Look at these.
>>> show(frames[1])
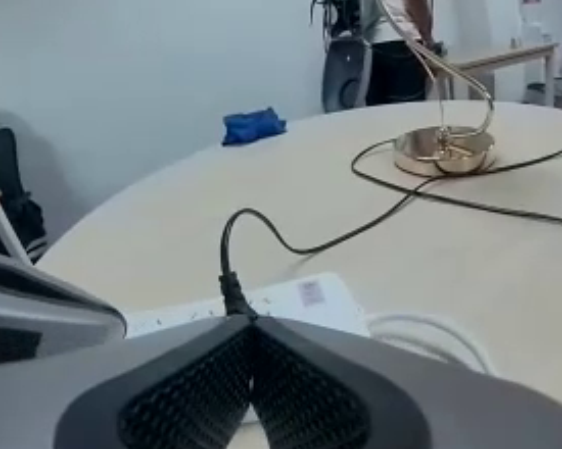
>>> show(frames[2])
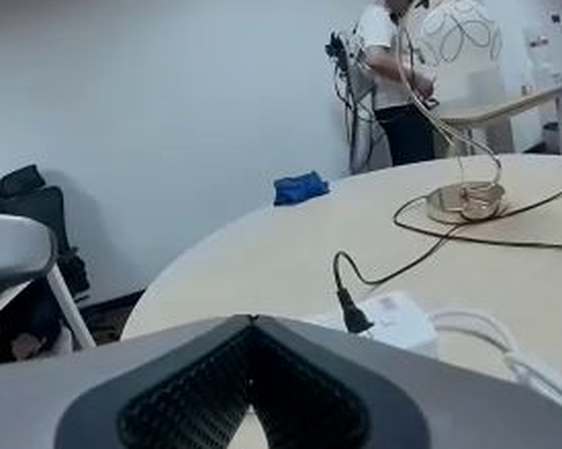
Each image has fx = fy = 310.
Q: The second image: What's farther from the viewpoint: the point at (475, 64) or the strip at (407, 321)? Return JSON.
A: {"value": "point at (475, 64)"}
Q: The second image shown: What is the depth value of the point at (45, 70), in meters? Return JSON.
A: {"value_m": 1.44}
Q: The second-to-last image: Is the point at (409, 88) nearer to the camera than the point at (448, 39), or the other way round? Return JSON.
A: {"value": "point at (409, 88)"}
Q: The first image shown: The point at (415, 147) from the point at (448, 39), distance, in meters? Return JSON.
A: {"value_m": 2.26}
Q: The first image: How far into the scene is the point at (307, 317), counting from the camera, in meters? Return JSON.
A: {"value_m": 0.20}
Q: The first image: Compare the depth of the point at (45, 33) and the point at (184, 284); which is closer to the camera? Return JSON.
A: {"value": "point at (184, 284)"}
